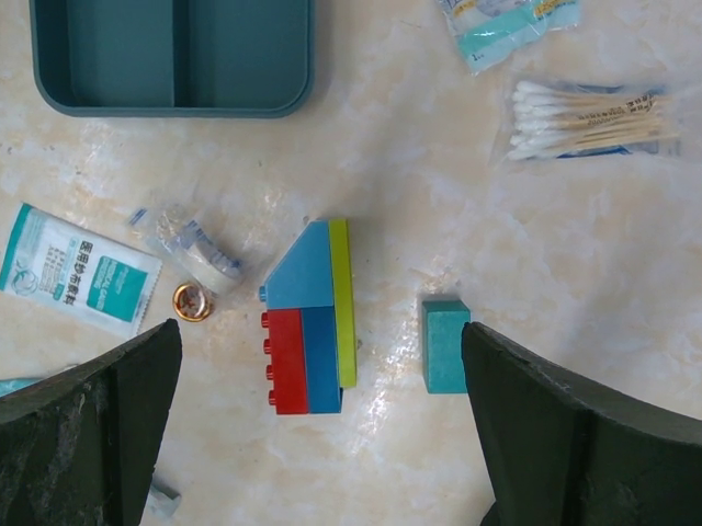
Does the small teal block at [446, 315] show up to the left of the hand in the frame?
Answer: no
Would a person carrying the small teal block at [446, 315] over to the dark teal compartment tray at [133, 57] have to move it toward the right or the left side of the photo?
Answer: left
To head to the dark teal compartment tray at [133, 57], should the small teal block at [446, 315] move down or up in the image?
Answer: up
